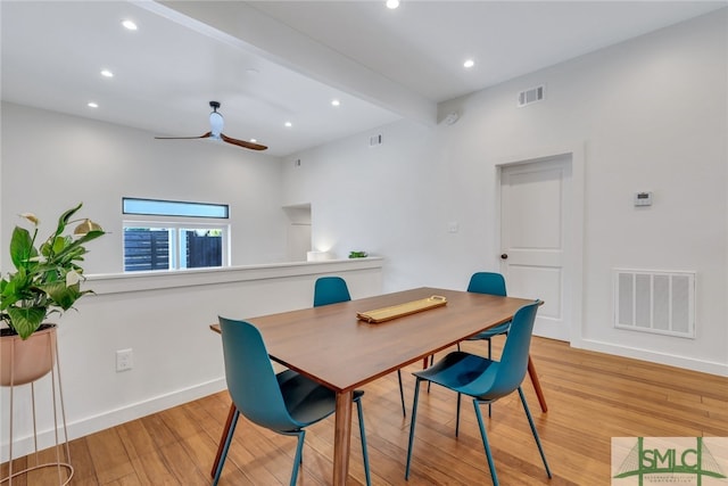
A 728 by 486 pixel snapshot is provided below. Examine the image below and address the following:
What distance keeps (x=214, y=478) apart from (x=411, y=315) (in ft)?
4.04

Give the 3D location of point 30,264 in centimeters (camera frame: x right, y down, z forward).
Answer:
(-147, 9, 146)

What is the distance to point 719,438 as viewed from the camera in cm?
188

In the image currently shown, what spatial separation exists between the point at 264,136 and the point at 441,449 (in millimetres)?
5284

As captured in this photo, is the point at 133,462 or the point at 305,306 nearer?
the point at 133,462

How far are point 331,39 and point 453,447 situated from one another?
330 centimetres

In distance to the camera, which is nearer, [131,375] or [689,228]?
[131,375]

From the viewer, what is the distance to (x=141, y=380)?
2.15 m

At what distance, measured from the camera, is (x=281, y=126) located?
520cm

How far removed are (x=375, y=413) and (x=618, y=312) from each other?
100 inches

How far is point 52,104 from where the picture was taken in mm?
4262

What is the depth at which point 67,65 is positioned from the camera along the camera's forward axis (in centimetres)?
331

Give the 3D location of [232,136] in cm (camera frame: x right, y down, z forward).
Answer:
(-223, -181, 564)

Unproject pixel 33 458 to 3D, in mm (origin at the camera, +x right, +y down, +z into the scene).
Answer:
(-1732, 1127, 1741)

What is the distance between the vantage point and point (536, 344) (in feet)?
11.7

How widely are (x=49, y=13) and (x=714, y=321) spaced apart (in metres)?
5.80

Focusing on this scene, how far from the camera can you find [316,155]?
6.30m

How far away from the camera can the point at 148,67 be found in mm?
3357

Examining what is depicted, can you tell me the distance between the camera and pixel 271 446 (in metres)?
1.86

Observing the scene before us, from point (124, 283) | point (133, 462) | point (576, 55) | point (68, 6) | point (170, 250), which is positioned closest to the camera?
point (133, 462)

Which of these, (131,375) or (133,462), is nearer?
(133,462)

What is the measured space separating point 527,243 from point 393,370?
3.29 m

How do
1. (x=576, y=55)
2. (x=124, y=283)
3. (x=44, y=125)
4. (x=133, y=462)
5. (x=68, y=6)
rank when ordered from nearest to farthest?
(x=133, y=462) → (x=124, y=283) → (x=68, y=6) → (x=576, y=55) → (x=44, y=125)
